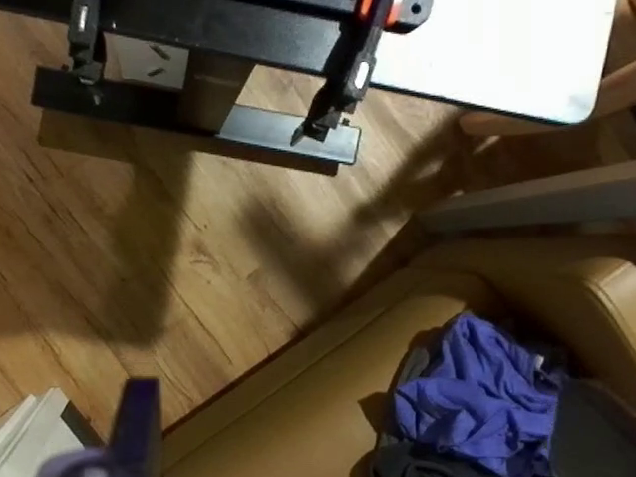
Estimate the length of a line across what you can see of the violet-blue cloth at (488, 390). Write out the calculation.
Physical size: about 15.9 cm
Endpoints: (464, 457), (509, 337)
Size in pixels = sqrt((509 - 464)^2 + (457 - 337)^2) = 128 px
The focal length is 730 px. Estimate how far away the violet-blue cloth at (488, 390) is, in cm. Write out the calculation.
Depth = focal length * physical size / size in pixels = 730 * 15.9 / 128 = 90.7 cm
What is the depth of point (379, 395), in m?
0.976
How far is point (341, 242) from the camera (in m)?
1.392
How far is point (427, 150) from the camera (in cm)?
138.2
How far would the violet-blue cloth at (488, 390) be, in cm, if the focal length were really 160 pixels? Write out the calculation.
Depth = focal length * physical size / size in pixels = 160 * 15.9 / 128 = 19.9 cm
